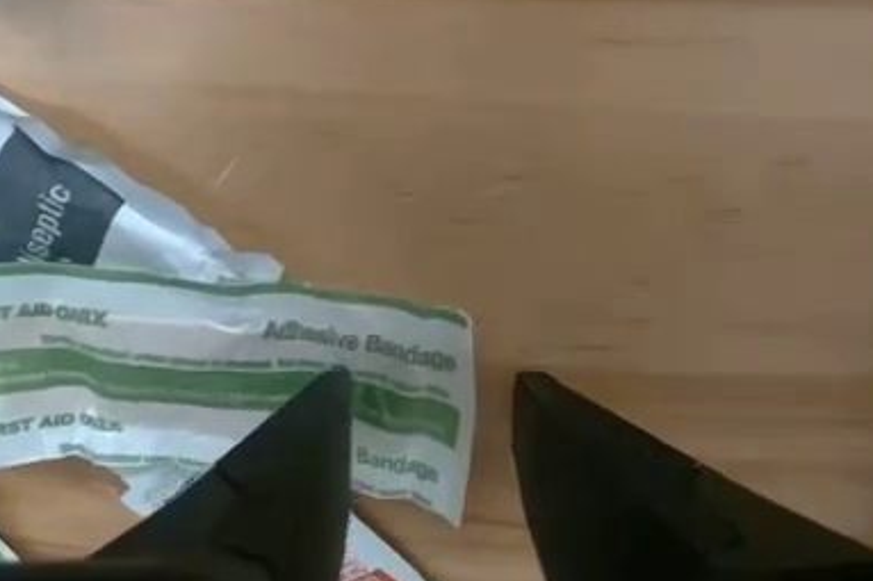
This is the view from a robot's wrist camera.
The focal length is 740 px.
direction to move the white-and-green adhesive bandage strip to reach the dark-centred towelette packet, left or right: left
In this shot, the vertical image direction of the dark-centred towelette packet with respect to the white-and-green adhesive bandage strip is up.
